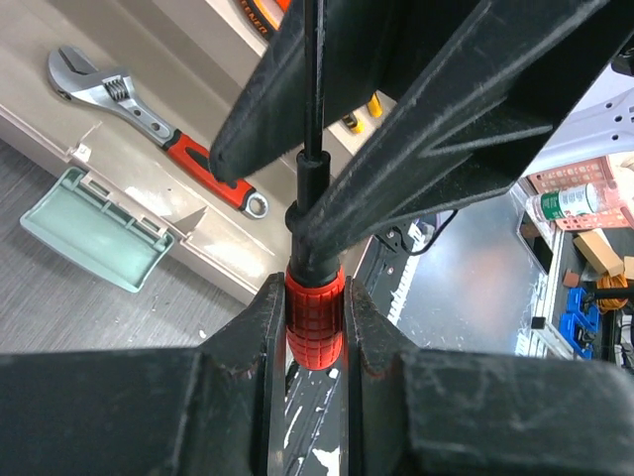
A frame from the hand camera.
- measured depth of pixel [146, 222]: 294 millimetres
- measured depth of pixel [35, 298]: 329 millimetres
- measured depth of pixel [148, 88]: 408 millimetres
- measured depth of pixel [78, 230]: 274 millimetres
